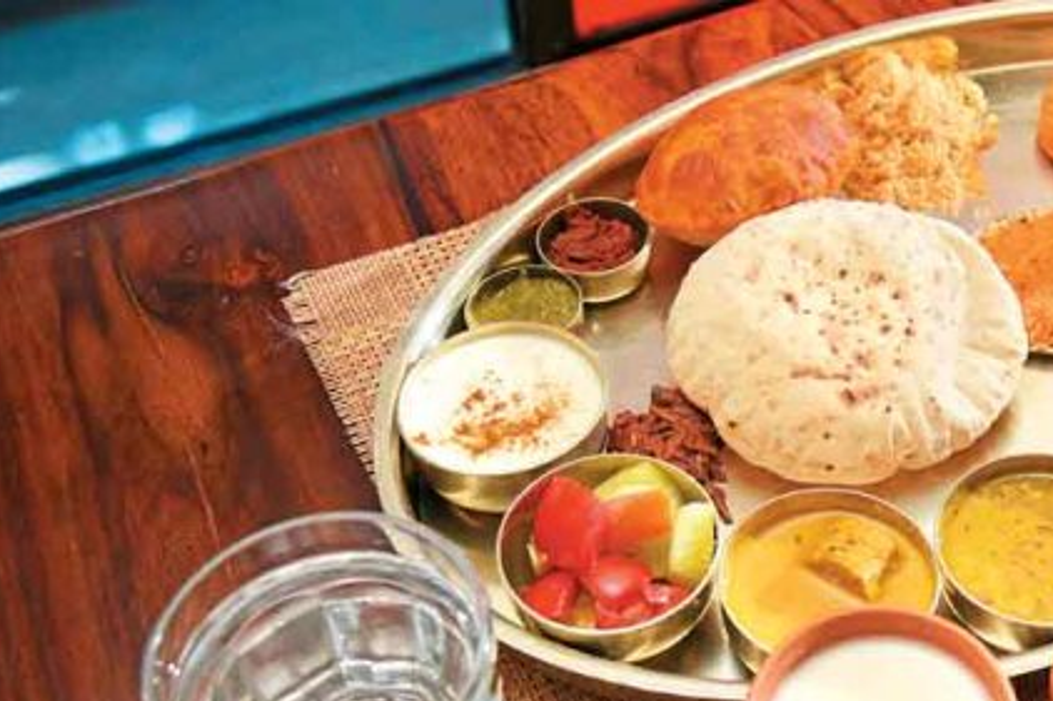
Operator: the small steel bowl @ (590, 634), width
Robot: 73 millimetres
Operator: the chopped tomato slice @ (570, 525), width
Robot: 24 millimetres
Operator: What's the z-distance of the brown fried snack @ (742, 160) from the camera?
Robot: 946 millimetres
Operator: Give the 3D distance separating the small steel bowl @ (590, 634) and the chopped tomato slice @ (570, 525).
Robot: 42 millimetres
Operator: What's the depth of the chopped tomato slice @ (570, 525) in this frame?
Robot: 818 millimetres
